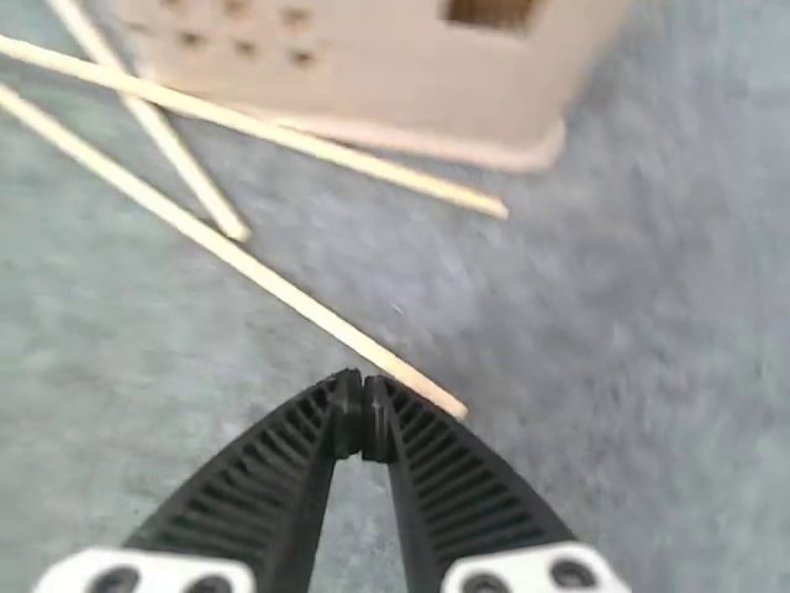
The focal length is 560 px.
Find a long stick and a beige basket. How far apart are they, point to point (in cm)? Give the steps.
Long stick: at (170, 99), depth: about 18.0 cm
Beige basket: at (470, 80), depth: about 15.5 cm
Gap in the image plane: about 9.4 cm
Depth gap = 18.0 - 15.5 = 2.5 cm
Distance = sqrt(gap in the image plane^2 + depth gap^2) = sqrt(9.4^2 + 2.5^2) = 9.7 cm
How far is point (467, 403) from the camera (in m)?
0.171
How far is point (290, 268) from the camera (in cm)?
17.7
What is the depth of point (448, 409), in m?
0.167
